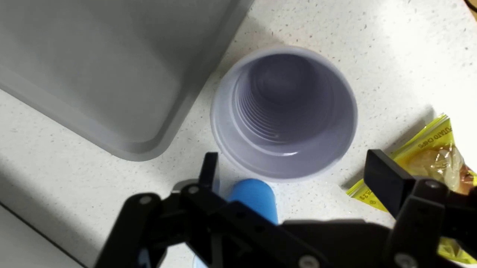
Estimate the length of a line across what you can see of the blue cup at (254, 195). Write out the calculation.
True size ≈ 5.7 cm
Edge pixels: (234, 185), (275, 206)
Apparent size = √((275 − 234)² + (206 − 185)²) = 46 px
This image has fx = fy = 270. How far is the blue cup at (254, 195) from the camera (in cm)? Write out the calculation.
Distance = focal length × true size ÷ apparent size = 270 × 5.7 ÷ 46 = 33.5 cm
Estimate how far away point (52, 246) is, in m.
0.446
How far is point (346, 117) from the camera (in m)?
0.182
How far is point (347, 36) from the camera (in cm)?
26.4
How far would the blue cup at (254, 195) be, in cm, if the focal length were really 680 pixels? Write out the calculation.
Distance = focal length × true size ÷ apparent size = 680 × 5.7 ÷ 46 = 84.3 cm
